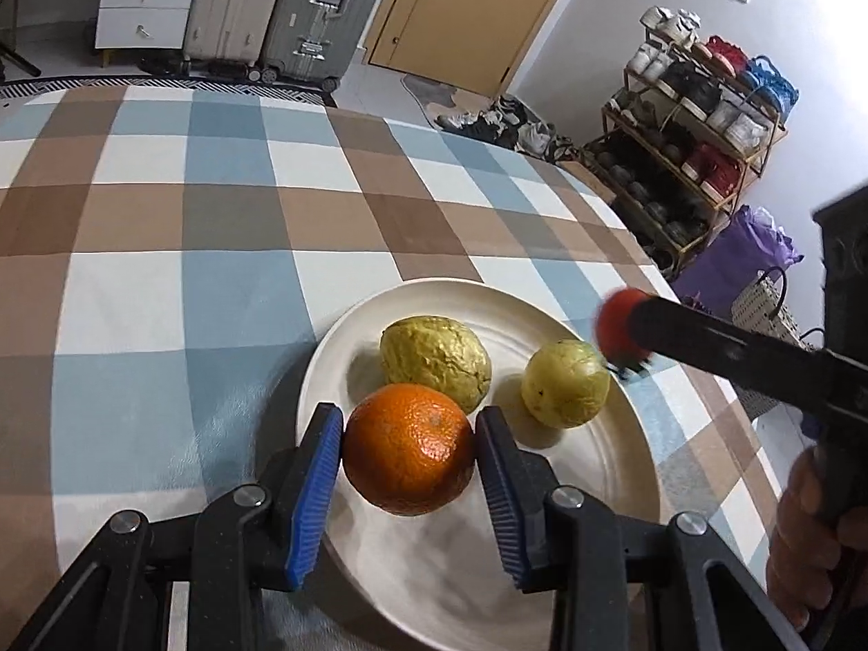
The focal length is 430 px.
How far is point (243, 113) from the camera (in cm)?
37.3
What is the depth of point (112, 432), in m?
0.154
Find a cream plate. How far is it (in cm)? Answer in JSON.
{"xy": [420, 584], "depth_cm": 16.4}
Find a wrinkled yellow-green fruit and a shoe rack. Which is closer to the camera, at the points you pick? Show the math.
Wrinkled yellow-green fruit: pixel (435, 362), depth: about 19.4 cm
Shoe rack: pixel (687, 127), depth: about 152.6 cm
Compare the depths: 19.4 < 152.6
Closer: wrinkled yellow-green fruit
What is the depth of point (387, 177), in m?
0.389
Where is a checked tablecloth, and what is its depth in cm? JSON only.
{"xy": [144, 286], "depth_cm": 21.1}
